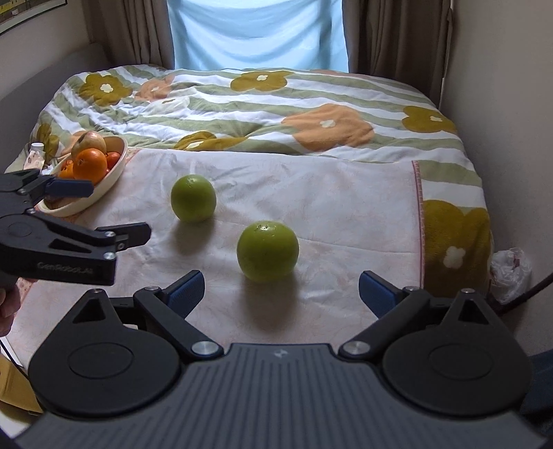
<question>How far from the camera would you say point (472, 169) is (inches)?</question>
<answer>It's roughly 22.3 in from the lens.</answer>
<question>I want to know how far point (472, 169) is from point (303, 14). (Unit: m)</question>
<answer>It's about 1.238 m.</answer>
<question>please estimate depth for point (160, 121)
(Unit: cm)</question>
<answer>Roughly 90.3 cm from the viewpoint.</answer>
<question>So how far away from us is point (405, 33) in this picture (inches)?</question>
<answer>Looks like 37.7 in.</answer>
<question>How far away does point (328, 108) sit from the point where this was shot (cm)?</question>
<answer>Somewhere near 83.7 cm.</answer>
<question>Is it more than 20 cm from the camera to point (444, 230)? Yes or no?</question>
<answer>yes</answer>
